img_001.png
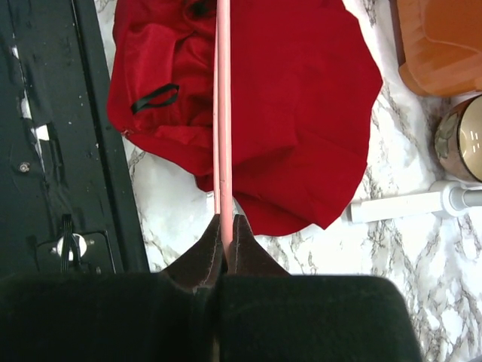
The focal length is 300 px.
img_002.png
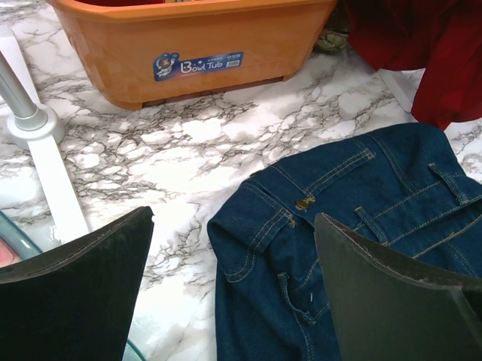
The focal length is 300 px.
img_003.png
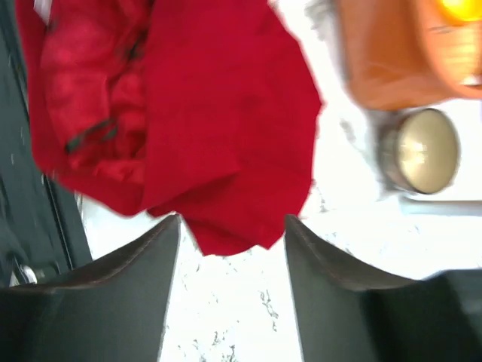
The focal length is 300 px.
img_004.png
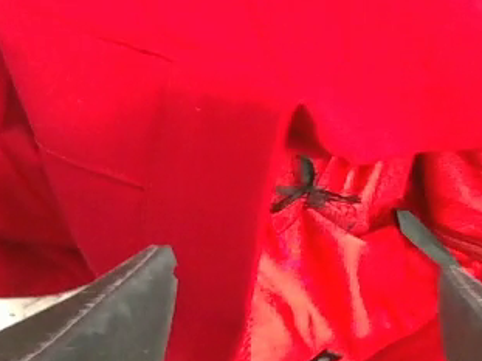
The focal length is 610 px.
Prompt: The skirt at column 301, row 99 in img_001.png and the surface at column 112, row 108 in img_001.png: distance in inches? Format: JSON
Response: {"value_in": 8.1}

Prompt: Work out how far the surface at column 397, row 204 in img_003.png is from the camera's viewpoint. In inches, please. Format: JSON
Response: {"value_in": 18.2}

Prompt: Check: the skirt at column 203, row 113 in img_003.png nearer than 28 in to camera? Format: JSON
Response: {"value": true}

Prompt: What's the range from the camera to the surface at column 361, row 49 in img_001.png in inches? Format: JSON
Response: {"value_in": 15.0}

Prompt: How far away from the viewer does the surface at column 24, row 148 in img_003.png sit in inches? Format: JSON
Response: {"value_in": 13.1}

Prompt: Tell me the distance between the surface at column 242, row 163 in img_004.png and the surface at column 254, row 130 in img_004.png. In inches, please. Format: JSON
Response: {"value_in": 0.4}

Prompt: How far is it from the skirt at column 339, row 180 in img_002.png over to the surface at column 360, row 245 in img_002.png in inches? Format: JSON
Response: {"value_in": 12.4}

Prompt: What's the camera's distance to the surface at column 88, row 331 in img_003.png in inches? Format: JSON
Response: {"value_in": 2.5}

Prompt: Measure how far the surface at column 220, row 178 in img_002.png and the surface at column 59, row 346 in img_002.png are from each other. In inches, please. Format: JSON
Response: {"value_in": 13.0}

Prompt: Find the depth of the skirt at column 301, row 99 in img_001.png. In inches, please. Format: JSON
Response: {"value_in": 13.5}

